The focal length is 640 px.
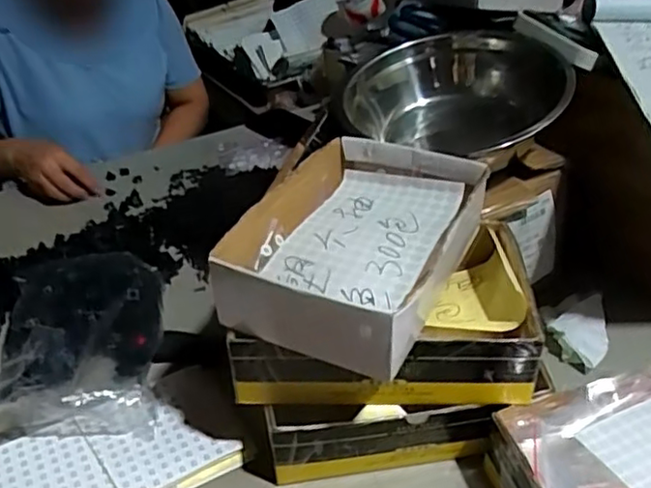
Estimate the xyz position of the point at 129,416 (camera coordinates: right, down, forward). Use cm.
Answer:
(-18.8, 16.6, 61.5)

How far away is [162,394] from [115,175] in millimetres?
486

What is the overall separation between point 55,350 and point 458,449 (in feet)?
1.39

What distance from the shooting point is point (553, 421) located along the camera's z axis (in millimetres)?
538

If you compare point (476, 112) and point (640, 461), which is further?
point (476, 112)

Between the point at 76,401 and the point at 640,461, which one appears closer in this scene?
the point at 640,461

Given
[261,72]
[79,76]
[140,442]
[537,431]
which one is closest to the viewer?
[537,431]

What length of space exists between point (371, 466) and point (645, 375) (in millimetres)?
255

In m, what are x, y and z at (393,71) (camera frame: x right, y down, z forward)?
(0.083, -0.210, 0.776)

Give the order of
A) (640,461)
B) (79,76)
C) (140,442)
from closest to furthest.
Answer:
(640,461)
(140,442)
(79,76)

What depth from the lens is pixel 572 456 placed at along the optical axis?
0.51m

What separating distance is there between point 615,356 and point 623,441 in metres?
0.20

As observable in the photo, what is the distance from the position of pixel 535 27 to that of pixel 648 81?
0.19m

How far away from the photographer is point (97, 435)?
23.75 inches

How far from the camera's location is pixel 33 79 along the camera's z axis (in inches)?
41.38

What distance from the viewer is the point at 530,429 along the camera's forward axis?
540 millimetres

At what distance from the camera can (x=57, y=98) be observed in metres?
1.07

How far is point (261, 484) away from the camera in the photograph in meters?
0.56

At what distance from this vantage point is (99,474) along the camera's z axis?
0.57 m

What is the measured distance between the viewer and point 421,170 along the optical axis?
60.5cm

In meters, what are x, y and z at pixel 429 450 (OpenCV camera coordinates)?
(0.093, 0.183, 0.557)

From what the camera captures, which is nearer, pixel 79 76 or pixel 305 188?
pixel 305 188

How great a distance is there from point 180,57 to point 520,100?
2.410 ft
